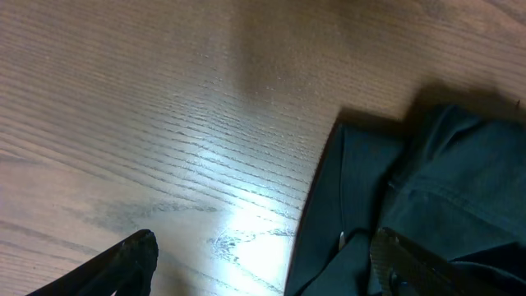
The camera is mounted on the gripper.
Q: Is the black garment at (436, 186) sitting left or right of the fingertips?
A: That's right.
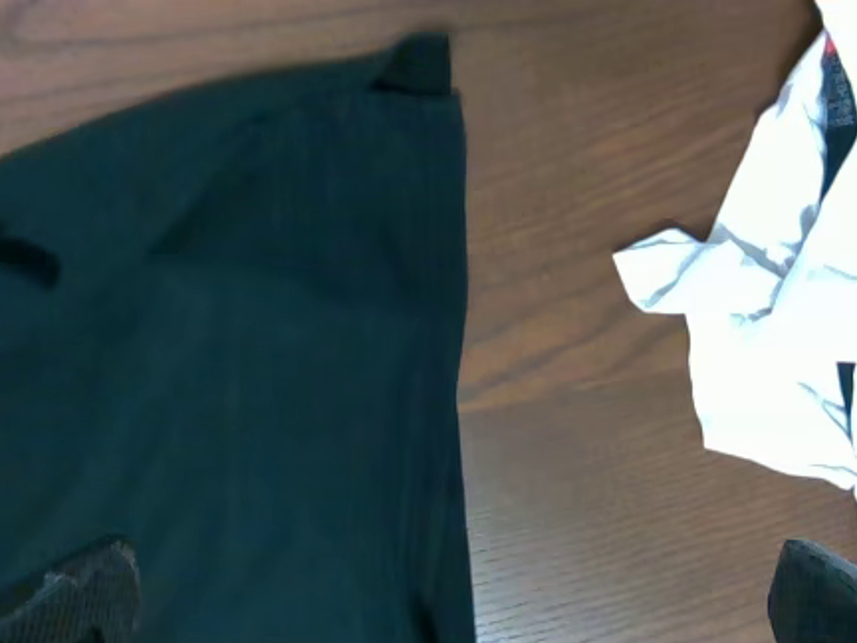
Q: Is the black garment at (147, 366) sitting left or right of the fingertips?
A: That's left.
